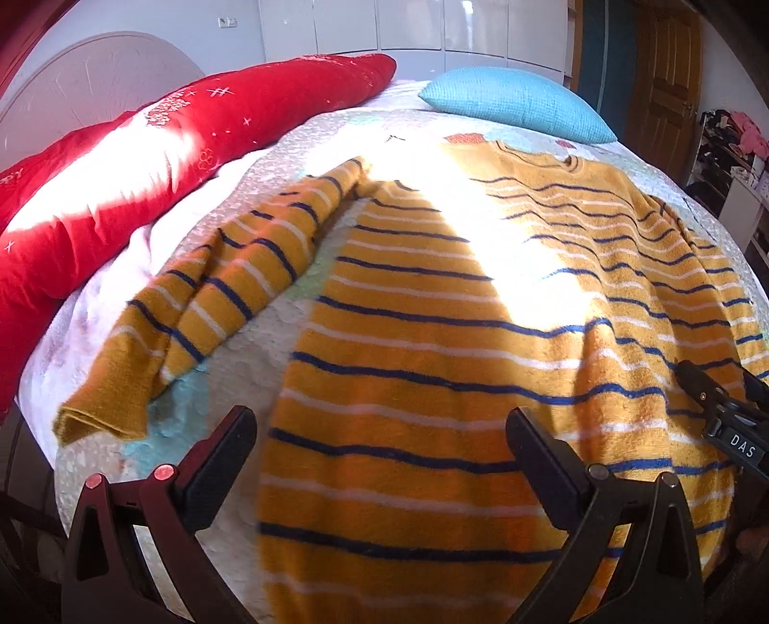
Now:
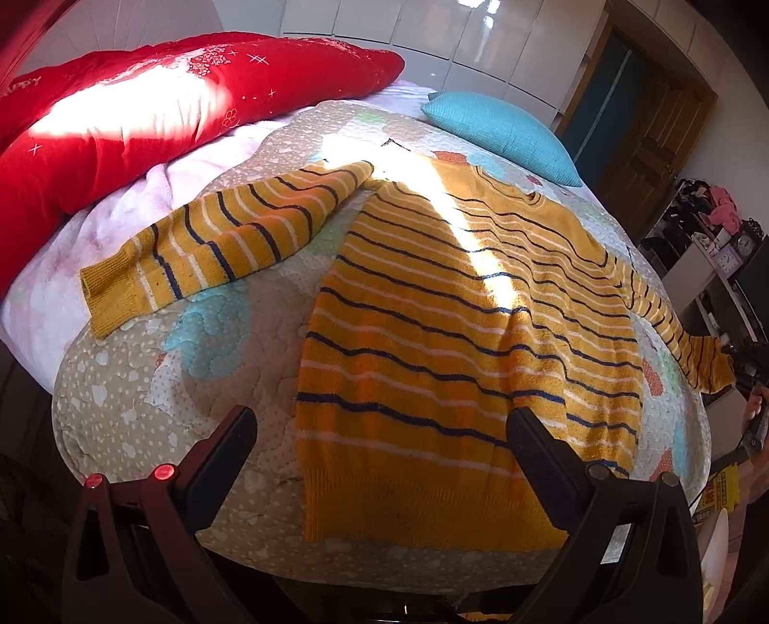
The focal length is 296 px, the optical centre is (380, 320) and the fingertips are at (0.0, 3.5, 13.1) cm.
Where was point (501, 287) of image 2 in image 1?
[562, 291]
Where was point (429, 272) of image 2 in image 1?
[454, 292]
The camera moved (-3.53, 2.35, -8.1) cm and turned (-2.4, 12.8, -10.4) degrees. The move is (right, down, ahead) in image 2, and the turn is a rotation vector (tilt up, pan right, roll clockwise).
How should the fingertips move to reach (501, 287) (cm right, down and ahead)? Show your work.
Same point in image 1: (562, 291)
Lens distortion: too large to triangulate
Depth ≈ 25.6 cm
Right of the camera ≈ 11.1 cm
Down from the camera ≈ -3.1 cm
Offset = (right, down, depth) - fingertips = (11.1, -3.1, 25.6) - (0.0, 3.5, 13.1) = (11.1, -6.6, 12.5) cm
Would closing now pinch that exact spot? no
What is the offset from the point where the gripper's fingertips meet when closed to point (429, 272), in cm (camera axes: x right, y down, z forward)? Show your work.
Same point in image 1: (454, 292)
Lens distortion: small
Corrected for the turn = (454, 292) rotated by (2.4, -12.8, 10.4) degrees = (392, 288)
Parallax in x = 392 - 429 = -37 px
Pixels from centre = 392 - 380 = 12 px
Depth = (focal length × move right - pixels from centre × move ahead) / parallax = (296 × (-3.53) - 12 × (-8.1)) / (-37) = (-1044.88 - (-97.2)) / (-37) = -947.68 / (-37) = 25.6 cm
Right of the camera = (x - centre x) × depth / focal length = (429 - 380) × 25.6 / 296 = 4.2 cm
Down from the camera = (y - centre y) × depth / focal length = (272 - 320) × 25.6 / 296 = -4.2 cm
Offset = (right, down, depth) - fingertips = (4.2, -4.2, 25.6) - (0.0, 3.5, 13.1) = (4.2, -7.7, 12.5) cm
Would closing now pinch that exact spot? no
